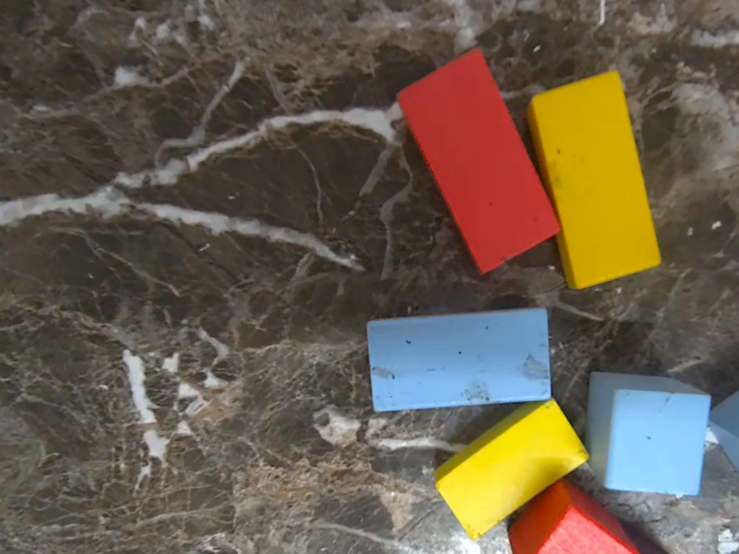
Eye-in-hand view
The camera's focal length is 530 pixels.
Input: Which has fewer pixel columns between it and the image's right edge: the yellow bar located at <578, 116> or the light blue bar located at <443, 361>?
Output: The yellow bar
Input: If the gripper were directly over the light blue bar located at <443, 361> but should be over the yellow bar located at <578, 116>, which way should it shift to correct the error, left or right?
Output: Right
